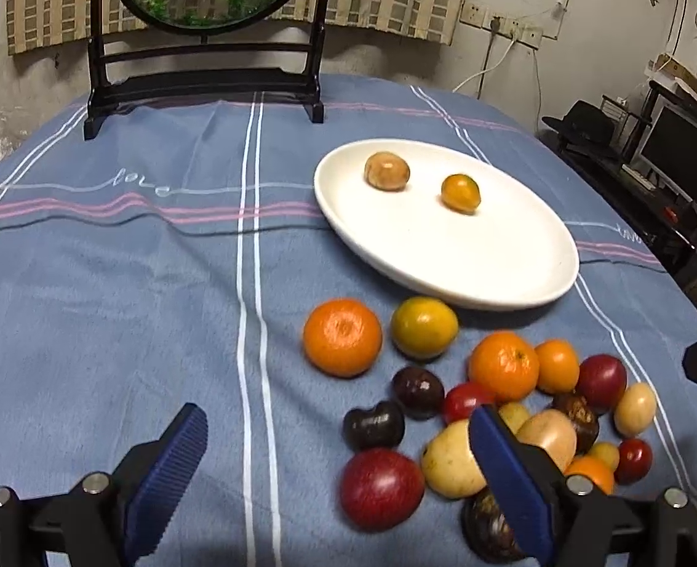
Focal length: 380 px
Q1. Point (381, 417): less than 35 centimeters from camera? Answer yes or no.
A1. yes

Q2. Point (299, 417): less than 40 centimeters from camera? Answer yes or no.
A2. yes

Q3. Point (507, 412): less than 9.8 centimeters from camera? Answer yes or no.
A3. no

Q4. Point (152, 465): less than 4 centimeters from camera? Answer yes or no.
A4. no

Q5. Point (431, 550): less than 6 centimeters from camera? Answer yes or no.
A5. no

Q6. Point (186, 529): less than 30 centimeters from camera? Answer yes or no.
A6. yes

